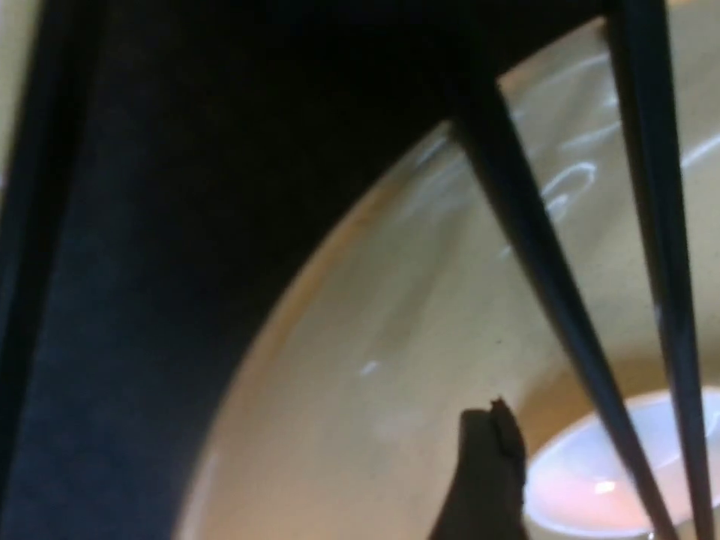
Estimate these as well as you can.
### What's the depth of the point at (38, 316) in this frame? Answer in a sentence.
It's roughly 0.166 metres from the lens.

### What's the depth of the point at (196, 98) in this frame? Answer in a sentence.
It's roughly 0.160 metres from the lens.

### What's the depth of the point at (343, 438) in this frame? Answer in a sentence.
It's roughly 0.187 metres from the lens.

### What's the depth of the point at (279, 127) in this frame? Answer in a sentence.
It's roughly 0.164 metres from the lens.

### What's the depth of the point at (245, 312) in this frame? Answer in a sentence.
It's roughly 0.173 metres from the lens.

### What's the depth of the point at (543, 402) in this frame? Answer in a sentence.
It's roughly 0.189 metres from the lens.

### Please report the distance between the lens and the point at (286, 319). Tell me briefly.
Close to 0.177 metres.

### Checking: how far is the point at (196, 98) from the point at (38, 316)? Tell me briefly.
Approximately 0.064 metres.

